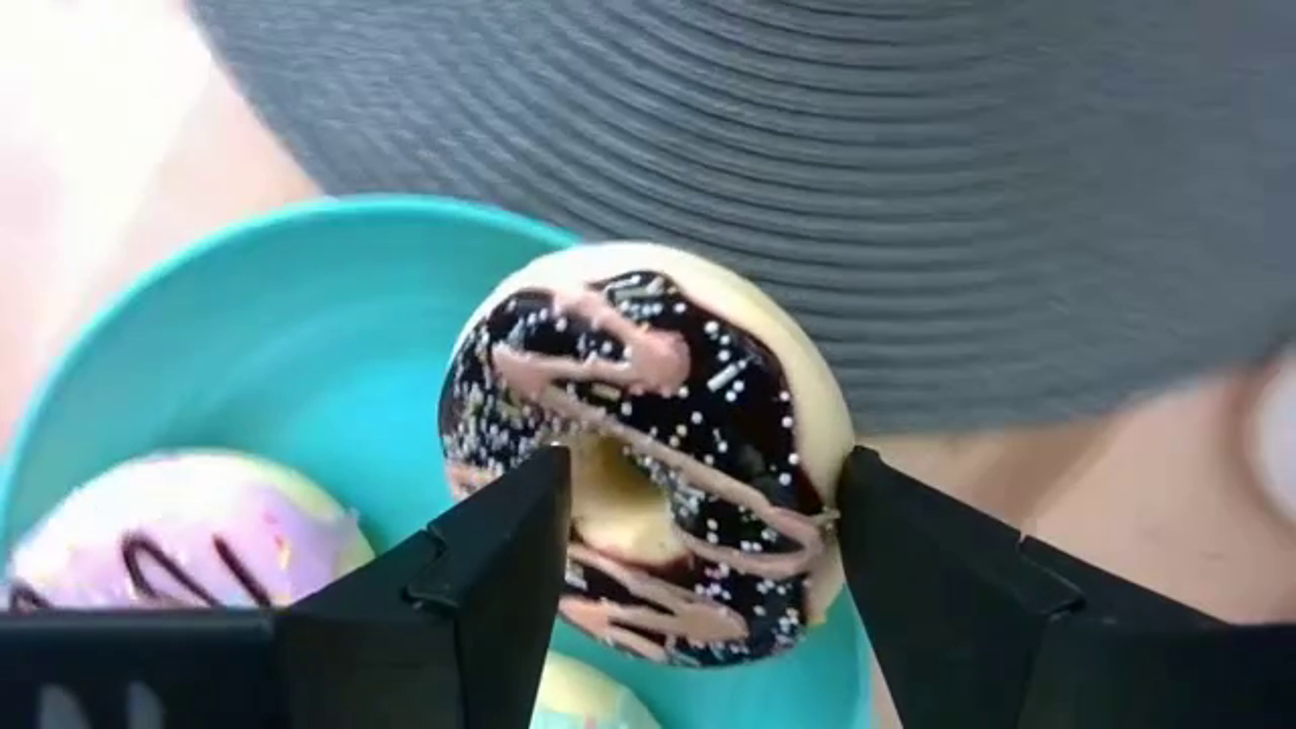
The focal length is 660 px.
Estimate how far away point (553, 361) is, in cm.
9.9
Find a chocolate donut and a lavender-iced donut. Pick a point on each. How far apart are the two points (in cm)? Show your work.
Chocolate donut: pixel (632, 357), depth: about 9.4 cm
Lavender-iced donut: pixel (195, 529), depth: about 12.9 cm
Gap in the image plane: about 9.4 cm
Depth gap = 12.9 - 9.4 = 3.5 cm
Distance = sqrt(gap in the image plane^2 + depth gap^2) = sqrt(9.4^2 + 3.5^2) = 10.0 cm
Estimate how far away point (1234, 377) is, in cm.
14.9
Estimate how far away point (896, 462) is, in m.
0.159
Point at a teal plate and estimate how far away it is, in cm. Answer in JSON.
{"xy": [268, 353], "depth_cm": 15.2}
